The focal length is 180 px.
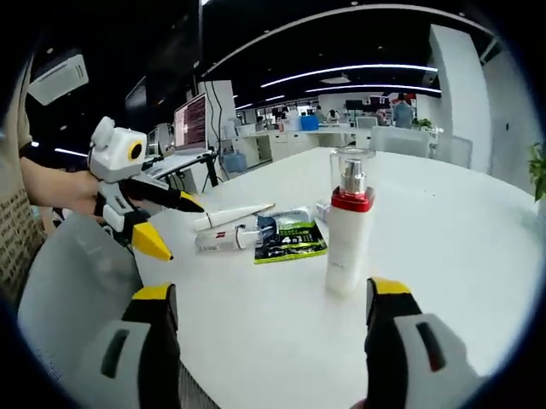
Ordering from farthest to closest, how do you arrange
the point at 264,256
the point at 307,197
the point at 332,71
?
the point at 332,71, the point at 307,197, the point at 264,256

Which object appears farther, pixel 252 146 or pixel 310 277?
pixel 252 146

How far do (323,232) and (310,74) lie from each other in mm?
5277

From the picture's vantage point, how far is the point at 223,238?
0.293 meters

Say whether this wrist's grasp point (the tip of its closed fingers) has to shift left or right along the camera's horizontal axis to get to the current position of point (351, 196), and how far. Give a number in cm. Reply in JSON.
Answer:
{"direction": "right", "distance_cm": 5.5}

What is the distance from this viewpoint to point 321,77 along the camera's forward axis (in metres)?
4.240

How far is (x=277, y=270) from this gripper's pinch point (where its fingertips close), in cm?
12.5

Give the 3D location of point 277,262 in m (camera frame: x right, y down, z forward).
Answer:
(0.010, 0.088, 0.261)

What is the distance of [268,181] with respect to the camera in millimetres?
621

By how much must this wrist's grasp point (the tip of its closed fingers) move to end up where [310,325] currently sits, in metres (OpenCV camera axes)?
(0.031, 0.076, 0.032)

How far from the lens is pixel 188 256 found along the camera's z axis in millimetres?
300

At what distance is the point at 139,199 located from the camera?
0.208 metres

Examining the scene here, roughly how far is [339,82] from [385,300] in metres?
5.948

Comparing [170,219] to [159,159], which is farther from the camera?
[159,159]

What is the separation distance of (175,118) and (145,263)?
29.79 inches

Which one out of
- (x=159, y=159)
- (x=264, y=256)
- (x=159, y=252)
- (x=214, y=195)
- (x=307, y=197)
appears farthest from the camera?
(x=159, y=159)

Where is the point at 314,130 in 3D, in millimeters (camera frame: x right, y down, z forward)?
(664, -1136, 2546)

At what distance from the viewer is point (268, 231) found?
33.5cm

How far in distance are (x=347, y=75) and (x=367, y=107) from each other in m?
1.375

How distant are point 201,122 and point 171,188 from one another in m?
0.455

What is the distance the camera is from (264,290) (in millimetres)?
215

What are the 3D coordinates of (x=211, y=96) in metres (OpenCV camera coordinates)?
(-1.531, -2.747, 3.788)

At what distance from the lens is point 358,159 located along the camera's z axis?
0.425ft

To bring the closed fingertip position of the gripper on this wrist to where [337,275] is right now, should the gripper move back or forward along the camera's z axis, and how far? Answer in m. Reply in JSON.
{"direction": "forward", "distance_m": 0.048}

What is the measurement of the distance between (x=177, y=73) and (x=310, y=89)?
544.0 cm

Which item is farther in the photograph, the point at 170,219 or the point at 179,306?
the point at 170,219

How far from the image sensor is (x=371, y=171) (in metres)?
0.569
